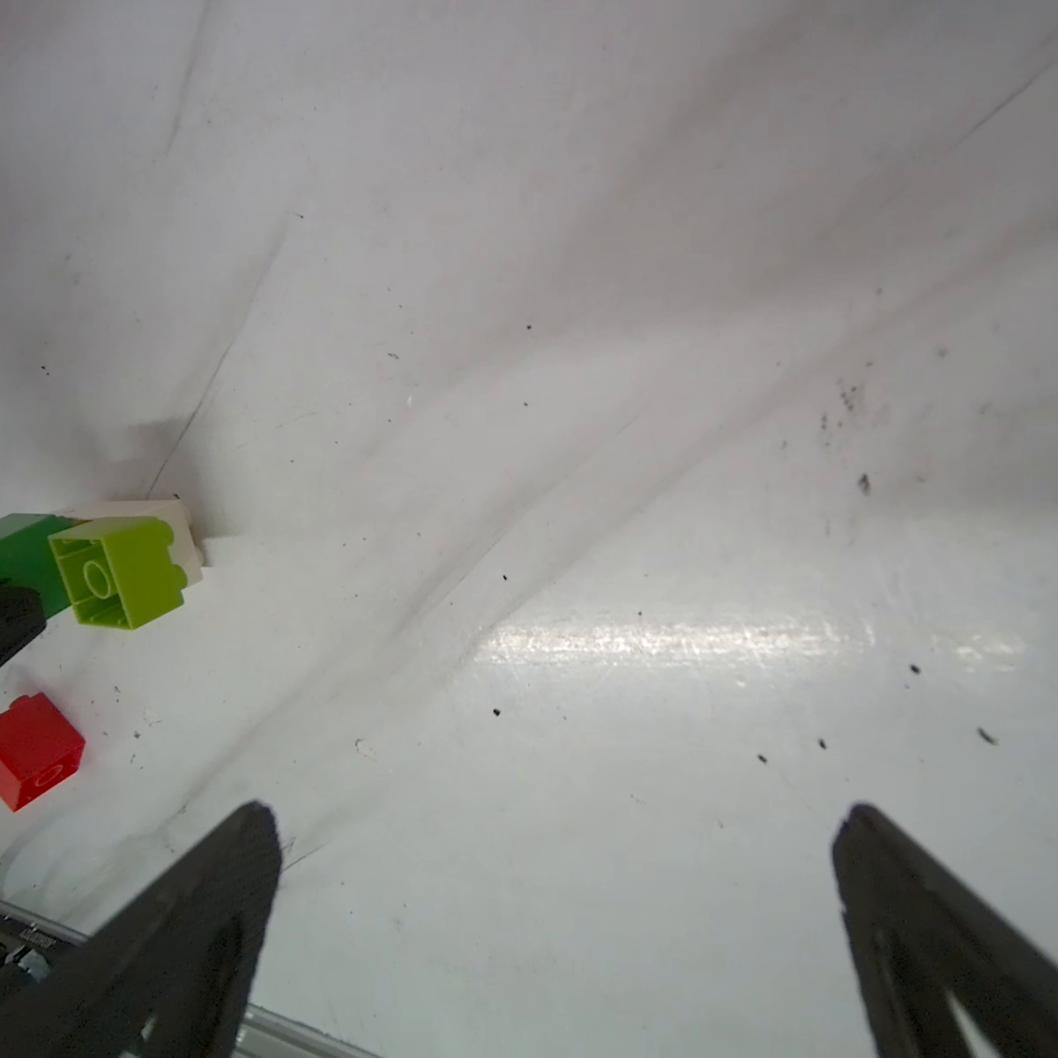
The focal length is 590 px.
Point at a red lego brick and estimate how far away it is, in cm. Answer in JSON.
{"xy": [28, 747], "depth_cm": 31.6}
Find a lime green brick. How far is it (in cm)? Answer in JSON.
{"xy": [122, 578], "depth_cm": 20.2}
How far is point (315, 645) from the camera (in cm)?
22.9
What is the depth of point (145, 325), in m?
0.21
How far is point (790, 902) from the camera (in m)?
0.18
